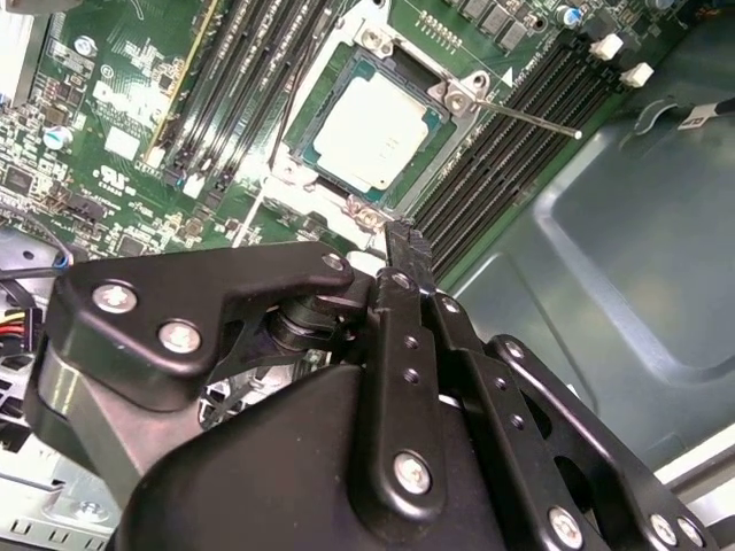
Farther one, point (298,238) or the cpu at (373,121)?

point (298,238)

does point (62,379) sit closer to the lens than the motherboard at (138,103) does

Yes

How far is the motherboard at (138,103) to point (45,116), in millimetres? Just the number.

43

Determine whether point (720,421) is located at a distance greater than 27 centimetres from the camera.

No

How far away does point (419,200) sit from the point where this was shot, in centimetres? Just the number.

23.5

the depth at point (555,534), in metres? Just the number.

0.064

